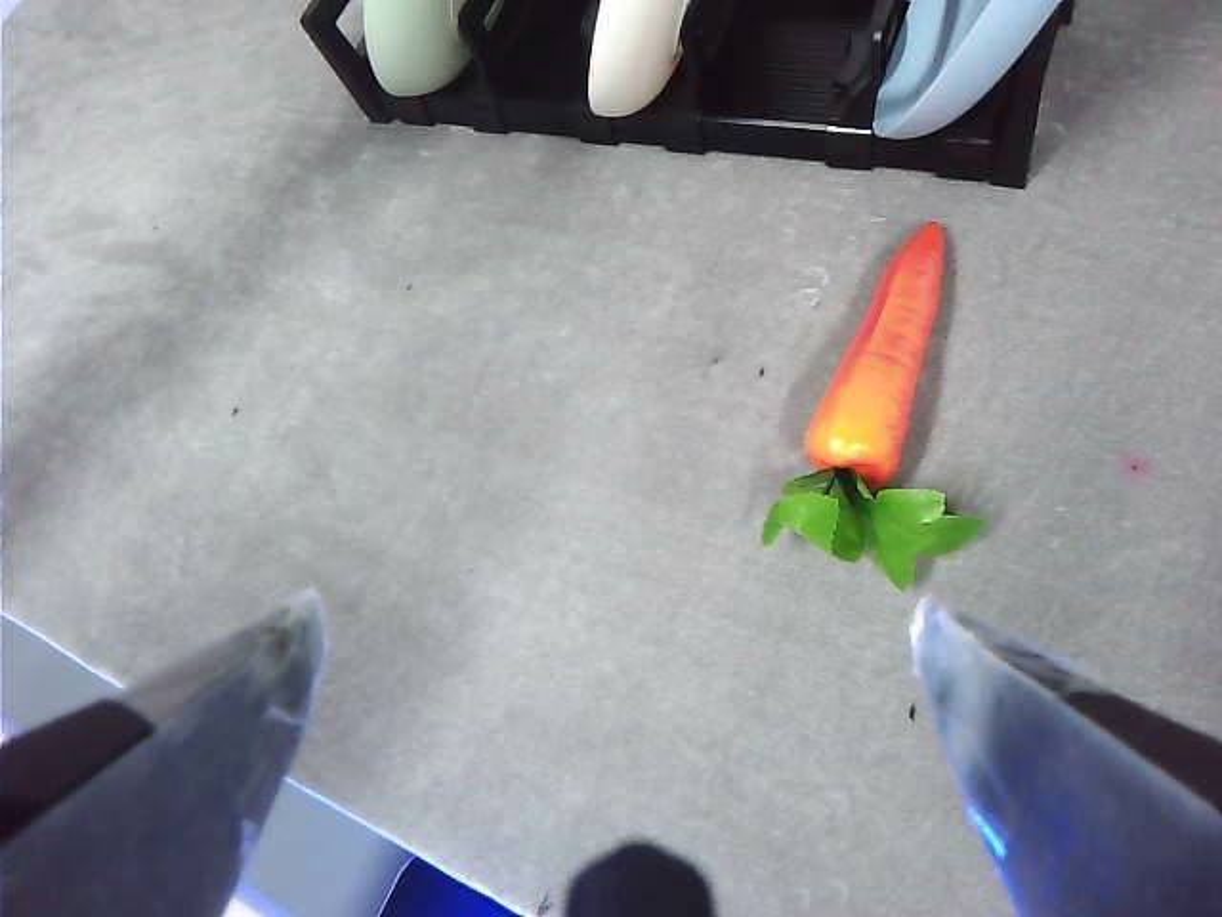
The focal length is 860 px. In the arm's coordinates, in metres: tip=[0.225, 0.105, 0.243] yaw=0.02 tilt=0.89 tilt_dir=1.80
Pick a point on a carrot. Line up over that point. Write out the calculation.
Carrot: pixel (860, 425)
Spot straight below the gripper: (767, 806)
Offset right in the image ≈ 0.052 m
Offset up in the image ≈ 0.138 m
Image right, in the arm's axes = (cos(yaw), sin(yaw)) = (cos(0.02), sin(0.02)) = (1.000, 0.020)
Image up, in the arm's axes = (-sin(yaw), cos(yaw)) = (-0.020, 1.000)
Move = offset right × image right + offset up × image up = 0.052 × (1.000, 0.020) + 0.138 × (-0.020, 1.000) = (0.049, 0.139) m
Goal = tip + move = (0.225, 0.105) + (0.049, 0.139) = (0.274, 0.244) m
Distance to move = √(0.049² + 0.139²) = 0.147 m
Lined up already (within 0.02 m)? 0.147 ≥ 0.02, so no
